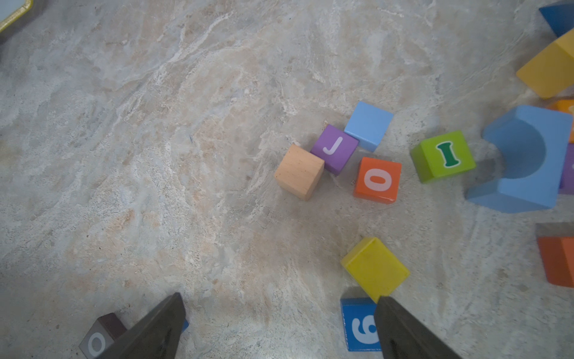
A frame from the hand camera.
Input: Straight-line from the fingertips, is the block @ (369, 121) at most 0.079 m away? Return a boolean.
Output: false
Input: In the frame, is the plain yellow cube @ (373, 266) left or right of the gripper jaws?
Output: right
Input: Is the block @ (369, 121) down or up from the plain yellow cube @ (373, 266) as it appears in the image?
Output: up
